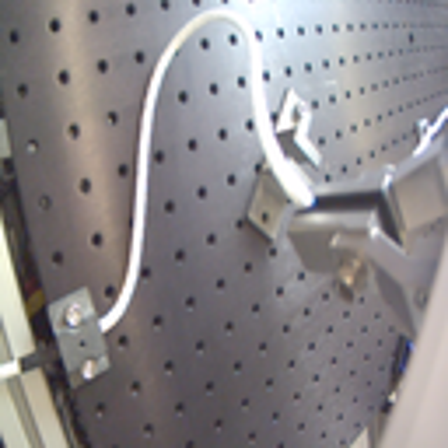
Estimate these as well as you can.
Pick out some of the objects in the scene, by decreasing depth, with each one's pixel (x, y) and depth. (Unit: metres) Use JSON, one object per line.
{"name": "metal bracket", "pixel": [267, 215], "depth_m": 0.275}
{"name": "metal bracket", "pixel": [78, 337], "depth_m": 0.183}

